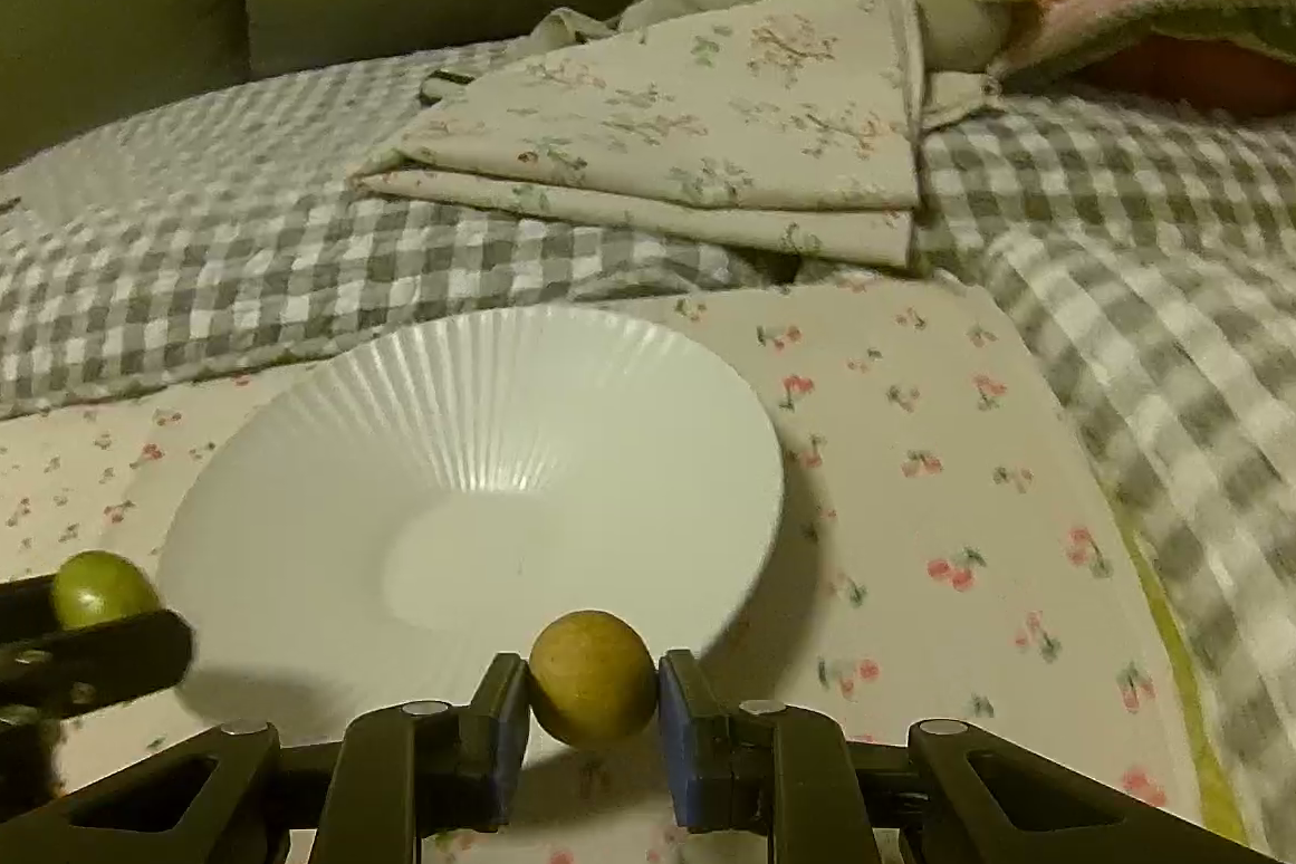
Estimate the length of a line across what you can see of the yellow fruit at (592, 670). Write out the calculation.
True size ≈ 2.2 cm
Edge pixels: (589, 610), (596, 746)
Apparent size = √((596 − 589)² + (746 − 610)²) = 136 px
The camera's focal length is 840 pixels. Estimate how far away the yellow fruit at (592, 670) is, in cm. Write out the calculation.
Depth = focal length × true size / apparent size = 840 × 2.2 / 136 = 13.6 cm
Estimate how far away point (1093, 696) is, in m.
0.19
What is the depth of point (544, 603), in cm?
27.1
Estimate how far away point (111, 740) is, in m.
0.25
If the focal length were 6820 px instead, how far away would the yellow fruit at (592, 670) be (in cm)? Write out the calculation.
Depth = focal length × true size / apparent size = 6820 × 2.2 / 136 = 110.3 cm
